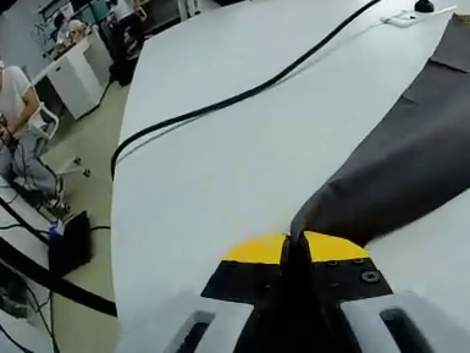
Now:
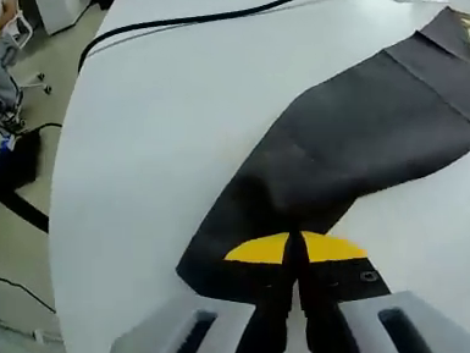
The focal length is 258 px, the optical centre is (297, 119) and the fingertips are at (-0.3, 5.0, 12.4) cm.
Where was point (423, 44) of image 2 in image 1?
[439, 71]
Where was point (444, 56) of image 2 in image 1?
[465, 76]
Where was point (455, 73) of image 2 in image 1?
out of view
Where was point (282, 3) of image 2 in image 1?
[295, 66]
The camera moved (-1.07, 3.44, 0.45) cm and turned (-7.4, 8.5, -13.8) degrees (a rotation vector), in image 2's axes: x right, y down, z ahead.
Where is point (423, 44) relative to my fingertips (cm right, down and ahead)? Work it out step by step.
In image 1: (439, 71)
Lens distortion: too large to triangulate
Depth ≈ 26.2 cm
Right of the camera ≈ 14.4 cm
Down from the camera ≈ -8.6 cm
Offset = (right, down, depth) - fingertips = (14.4, -8.6, 26.2) - (-0.3, 5.0, 12.4) = (14.7, -13.6, 13.8) cm
If I closed now, would that point be between the fingertips? no
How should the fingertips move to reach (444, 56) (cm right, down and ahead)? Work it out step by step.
In image 1: (465, 76)
Lens distortion: too large to triangulate
Depth ≈ 24.8 cm
Right of the camera ≈ 16.5 cm
Down from the camera ≈ -7.0 cm
Offset = (right, down, depth) - fingertips = (16.5, -7.0, 24.8) - (-0.3, 5.0, 12.4) = (16.8, -12.0, 12.4) cm
If I closed now, would that point be between the fingertips? no
